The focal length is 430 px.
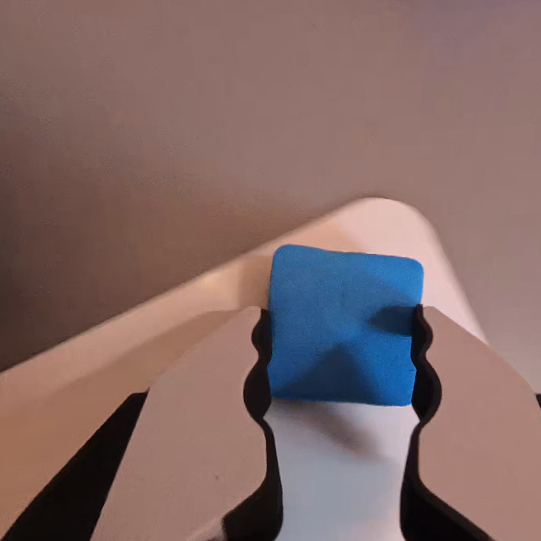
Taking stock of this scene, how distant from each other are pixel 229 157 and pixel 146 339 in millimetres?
73

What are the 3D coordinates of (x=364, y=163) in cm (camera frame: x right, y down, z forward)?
(3.7, -4.0, 17.0)

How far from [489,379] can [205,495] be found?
0.064 metres

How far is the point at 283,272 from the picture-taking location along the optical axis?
13.6 centimetres

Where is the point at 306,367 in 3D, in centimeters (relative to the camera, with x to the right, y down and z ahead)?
(1.2, 3.1, 13.0)

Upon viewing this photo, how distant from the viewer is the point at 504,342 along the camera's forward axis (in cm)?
15.2

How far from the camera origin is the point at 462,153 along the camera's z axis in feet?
0.557

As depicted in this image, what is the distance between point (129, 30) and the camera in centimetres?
18.2

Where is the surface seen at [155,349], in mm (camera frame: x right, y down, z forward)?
(-39, 29, 155)

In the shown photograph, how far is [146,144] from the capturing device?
17.3 cm

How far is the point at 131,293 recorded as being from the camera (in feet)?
0.526

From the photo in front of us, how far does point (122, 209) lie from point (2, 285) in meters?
0.047

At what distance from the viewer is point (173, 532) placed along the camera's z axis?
6.3 cm

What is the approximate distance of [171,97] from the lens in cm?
17.6

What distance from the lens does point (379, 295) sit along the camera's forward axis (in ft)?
0.433

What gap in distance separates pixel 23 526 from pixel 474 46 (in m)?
0.211
